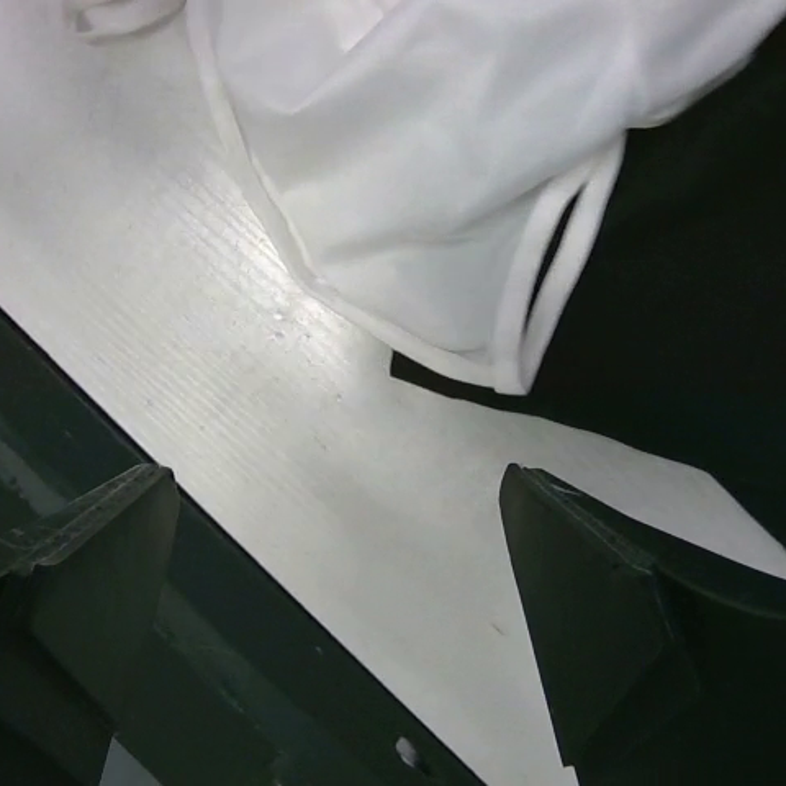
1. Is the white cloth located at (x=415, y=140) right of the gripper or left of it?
Right.
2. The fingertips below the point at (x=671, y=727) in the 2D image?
No.
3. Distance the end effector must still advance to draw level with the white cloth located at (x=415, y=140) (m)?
About 0.115m.
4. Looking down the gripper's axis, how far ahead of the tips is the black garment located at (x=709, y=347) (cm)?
About 5.3cm.
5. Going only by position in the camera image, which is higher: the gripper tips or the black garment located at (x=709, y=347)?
The black garment located at (x=709, y=347).
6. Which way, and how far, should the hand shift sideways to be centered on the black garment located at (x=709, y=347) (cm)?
11.5cm to the right.
